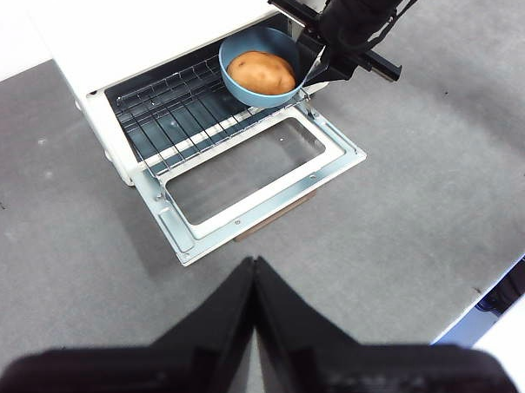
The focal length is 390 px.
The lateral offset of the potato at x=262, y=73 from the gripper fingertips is 0.011 m to the right.
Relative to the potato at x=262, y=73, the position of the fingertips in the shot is lower.
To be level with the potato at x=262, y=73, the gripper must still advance 0.419 m.
